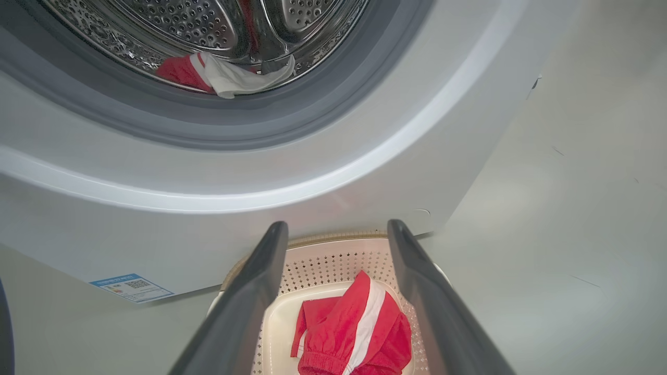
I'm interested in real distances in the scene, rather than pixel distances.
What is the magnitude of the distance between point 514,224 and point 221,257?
549 millimetres

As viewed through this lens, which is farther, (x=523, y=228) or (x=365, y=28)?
(x=523, y=228)

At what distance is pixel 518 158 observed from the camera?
25.02 inches

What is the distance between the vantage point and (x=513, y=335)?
1.276 feet

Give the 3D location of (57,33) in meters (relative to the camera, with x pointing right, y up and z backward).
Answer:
(-0.187, 0.103, -0.159)

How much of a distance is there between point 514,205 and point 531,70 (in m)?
0.407

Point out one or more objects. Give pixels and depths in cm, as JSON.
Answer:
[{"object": "red garment", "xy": [359, 323], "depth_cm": 33.0}]

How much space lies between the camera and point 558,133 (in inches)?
27.60

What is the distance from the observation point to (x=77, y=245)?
28.0 cm

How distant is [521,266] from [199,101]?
1.849 ft

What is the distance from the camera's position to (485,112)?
260mm

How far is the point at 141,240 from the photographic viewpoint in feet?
0.983

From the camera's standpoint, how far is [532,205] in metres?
0.544

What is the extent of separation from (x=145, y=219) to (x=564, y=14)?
0.430 m

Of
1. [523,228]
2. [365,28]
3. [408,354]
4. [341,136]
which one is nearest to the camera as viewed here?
[365,28]

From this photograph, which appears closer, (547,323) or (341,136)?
(341,136)

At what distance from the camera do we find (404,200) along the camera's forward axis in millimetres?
364

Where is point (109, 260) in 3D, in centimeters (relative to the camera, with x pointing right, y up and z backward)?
(-28.7, -9.8, -31.7)
